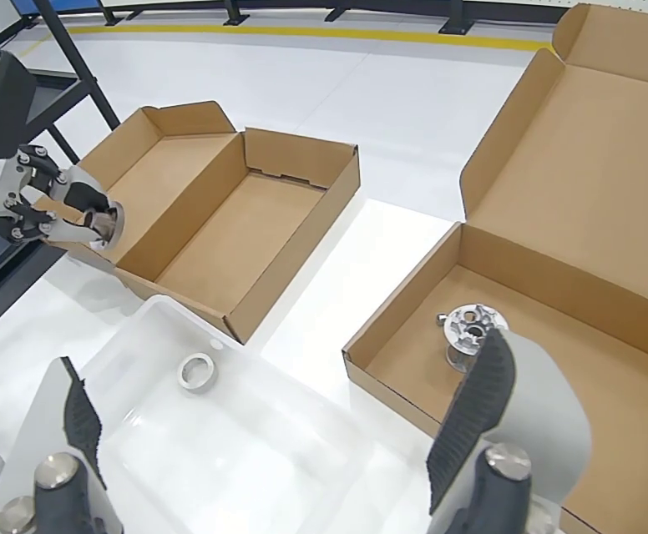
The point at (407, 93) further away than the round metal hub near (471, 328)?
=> Yes
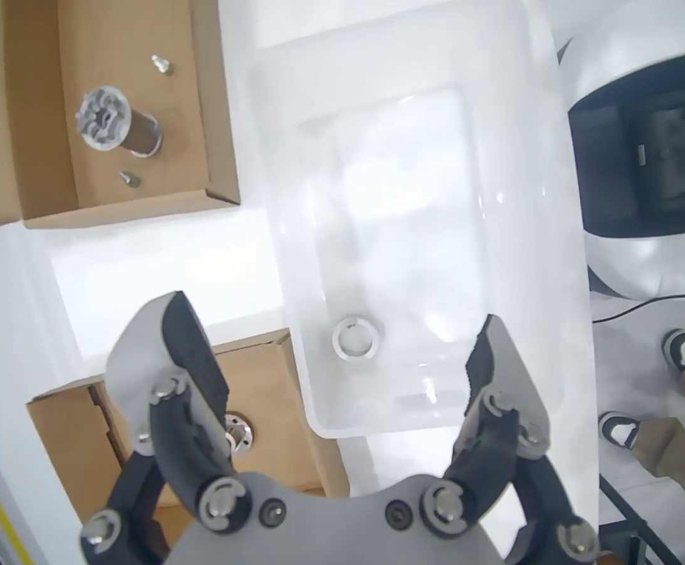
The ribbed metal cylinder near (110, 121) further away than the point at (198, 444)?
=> Yes
